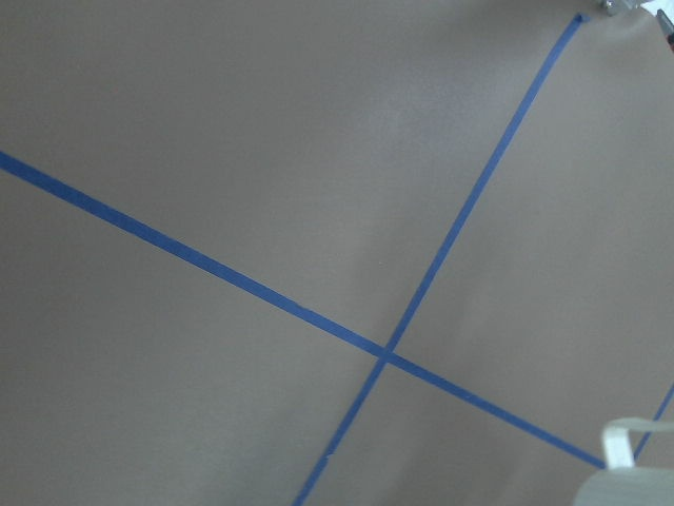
The surface at x=352, y=59 lies at roughly 37.4 centimetres from the camera.
From where the picture was taken, the surface at x=348, y=239 is about 40.1 centimetres away.
The distance from the surface at x=133, y=193 to the surface at x=508, y=65 is 32.4 centimetres.
In this photo, of the surface at x=119, y=435 and the surface at x=448, y=267, the more distant one is the surface at x=448, y=267.
The surface at x=508, y=65 is farther from the camera than the surface at x=133, y=193 by 8.7 centimetres.
The distance from the camera to the surface at x=62, y=55 comes out to 30.7 centimetres.
